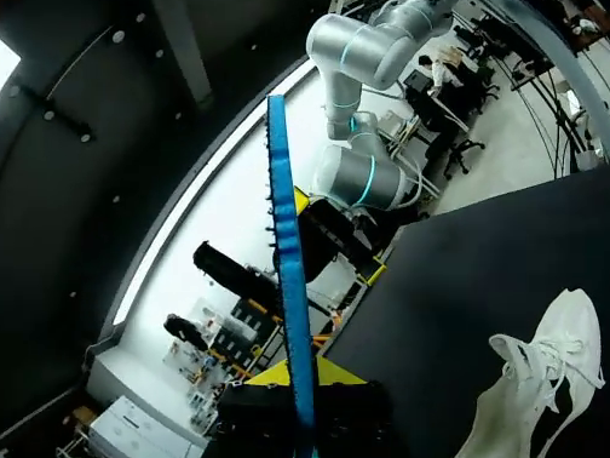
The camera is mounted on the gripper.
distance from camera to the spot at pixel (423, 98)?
The depth of the spot at pixel (423, 98) is 9 ft.
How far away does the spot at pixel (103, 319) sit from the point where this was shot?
The estimated depth of the spot at pixel (103, 319) from the camera is 8 ft.
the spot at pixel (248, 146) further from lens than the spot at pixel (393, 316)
Yes
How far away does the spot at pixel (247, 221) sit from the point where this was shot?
The spot at pixel (247, 221) sits 11 ft from the camera.
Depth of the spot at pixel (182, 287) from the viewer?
The spot at pixel (182, 287) lies at roughly 10 ft from the camera.
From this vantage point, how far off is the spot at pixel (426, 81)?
The spot at pixel (426, 81) is at a depth of 12 ft.
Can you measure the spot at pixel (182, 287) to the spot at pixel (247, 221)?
The estimated distance from the spot at pixel (247, 221) to the spot at pixel (182, 287) is 4 ft.
